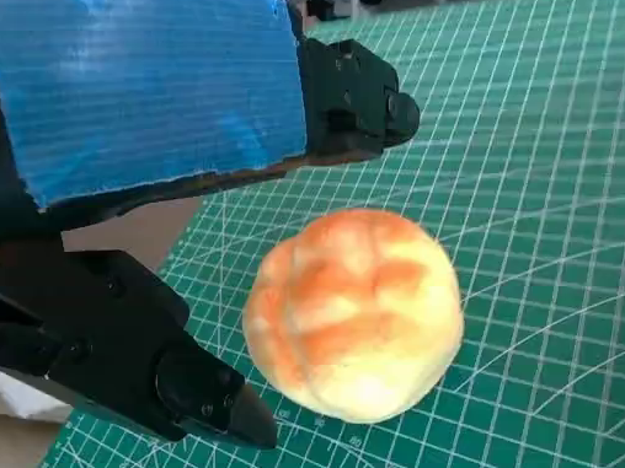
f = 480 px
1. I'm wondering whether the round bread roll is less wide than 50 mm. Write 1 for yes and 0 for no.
0
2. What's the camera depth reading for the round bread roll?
About 146 mm
